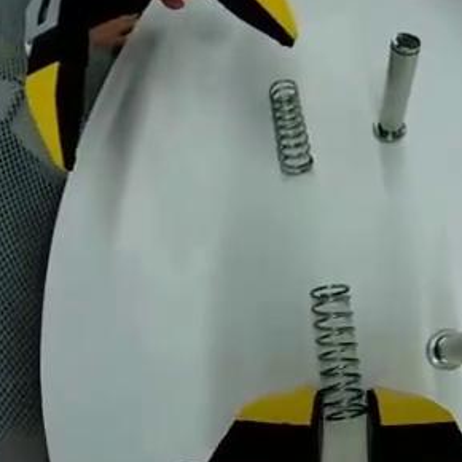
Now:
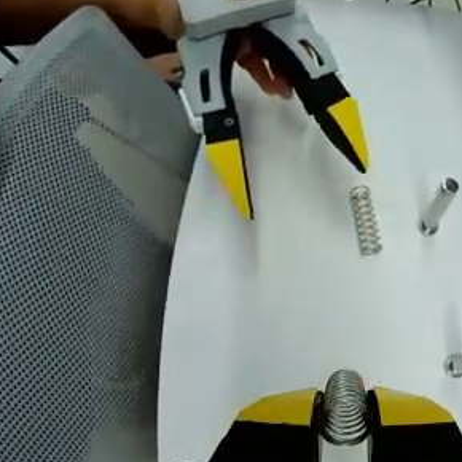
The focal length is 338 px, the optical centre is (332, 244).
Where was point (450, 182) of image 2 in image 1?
[403, 37]
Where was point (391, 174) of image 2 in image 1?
[334, 71]
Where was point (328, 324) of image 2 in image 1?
[233, 281]
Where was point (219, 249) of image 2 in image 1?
[104, 190]
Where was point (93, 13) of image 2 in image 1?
out of view
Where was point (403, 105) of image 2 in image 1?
[355, 3]
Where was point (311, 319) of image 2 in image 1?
[208, 275]
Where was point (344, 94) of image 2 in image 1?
out of view
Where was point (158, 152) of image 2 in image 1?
hidden
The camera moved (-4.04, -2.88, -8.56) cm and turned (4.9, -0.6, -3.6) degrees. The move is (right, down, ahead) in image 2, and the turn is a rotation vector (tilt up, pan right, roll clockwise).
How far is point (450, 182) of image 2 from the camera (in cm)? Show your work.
In image 1: (403, 37)
Lens distortion: too large to triangulate
Estimated depth ≈ 20.3 cm
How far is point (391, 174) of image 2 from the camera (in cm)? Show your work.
In image 1: (334, 71)
Lens distortion: too large to triangulate
Estimated depth ≈ 27.9 cm
